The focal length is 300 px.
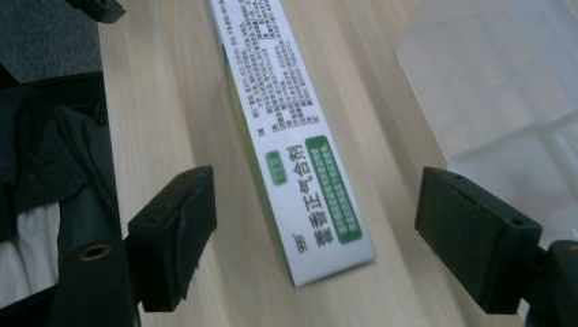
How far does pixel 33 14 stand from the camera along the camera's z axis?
90.3 centimetres

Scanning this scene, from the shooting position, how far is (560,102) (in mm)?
121

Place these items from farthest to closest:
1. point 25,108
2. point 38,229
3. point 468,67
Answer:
point 25,108
point 38,229
point 468,67

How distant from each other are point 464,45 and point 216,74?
0.524 ft

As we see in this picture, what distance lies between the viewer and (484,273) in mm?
71

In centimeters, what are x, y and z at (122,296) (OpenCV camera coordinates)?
(-2.9, 2.3, 5.2)

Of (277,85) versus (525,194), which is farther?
(525,194)

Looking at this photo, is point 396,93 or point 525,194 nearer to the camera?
point 525,194

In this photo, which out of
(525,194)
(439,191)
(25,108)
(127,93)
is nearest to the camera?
(439,191)

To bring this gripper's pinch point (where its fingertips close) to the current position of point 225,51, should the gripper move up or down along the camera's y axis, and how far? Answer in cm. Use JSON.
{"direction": "up", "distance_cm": 4.8}

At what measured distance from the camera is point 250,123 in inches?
3.96

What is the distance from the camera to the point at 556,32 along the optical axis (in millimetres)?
125

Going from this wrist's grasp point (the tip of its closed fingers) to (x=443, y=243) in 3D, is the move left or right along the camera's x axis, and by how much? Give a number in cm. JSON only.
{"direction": "right", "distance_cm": 3.7}

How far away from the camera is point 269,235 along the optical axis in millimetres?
181

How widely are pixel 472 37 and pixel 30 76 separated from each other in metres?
1.09

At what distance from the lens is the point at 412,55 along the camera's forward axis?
0.717 feet

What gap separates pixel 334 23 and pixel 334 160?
17.8 cm

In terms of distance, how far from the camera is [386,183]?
0.20 metres

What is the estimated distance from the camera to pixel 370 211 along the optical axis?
192 millimetres

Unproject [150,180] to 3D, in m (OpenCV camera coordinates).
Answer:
(-0.086, 0.011, 0.185)

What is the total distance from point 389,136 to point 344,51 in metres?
0.08

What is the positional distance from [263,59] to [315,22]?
0.15 metres

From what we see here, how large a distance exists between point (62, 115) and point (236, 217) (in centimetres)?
24.6

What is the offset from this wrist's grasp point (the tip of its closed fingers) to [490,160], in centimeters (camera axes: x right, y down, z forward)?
(8.6, -0.8, 2.7)

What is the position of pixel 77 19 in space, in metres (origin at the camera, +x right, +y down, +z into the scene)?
(-0.653, -0.444, 0.908)

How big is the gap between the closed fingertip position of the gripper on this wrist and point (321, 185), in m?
0.02

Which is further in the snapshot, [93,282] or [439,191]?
[439,191]
